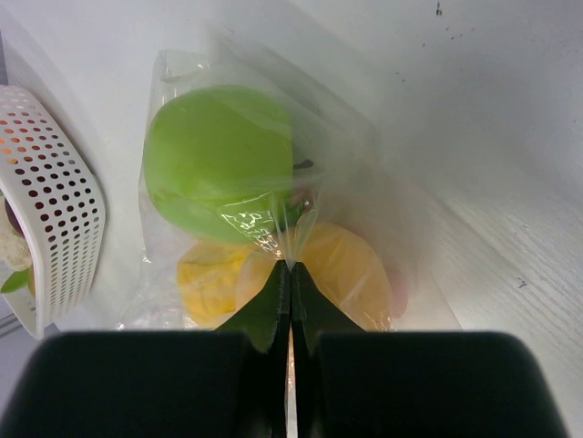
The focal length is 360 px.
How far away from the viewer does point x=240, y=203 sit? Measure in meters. approximately 0.152 meters
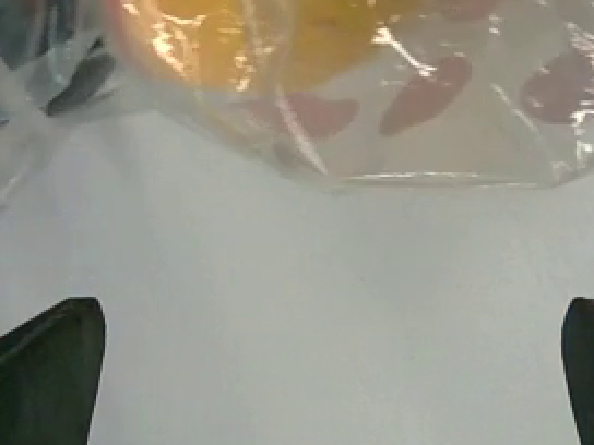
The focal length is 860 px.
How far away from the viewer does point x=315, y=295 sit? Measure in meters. approximately 0.309 meters
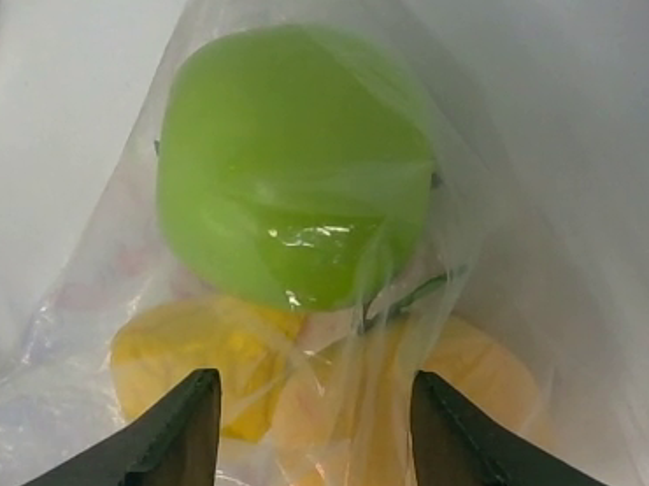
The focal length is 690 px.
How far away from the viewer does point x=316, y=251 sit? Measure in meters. approximately 0.160 meters
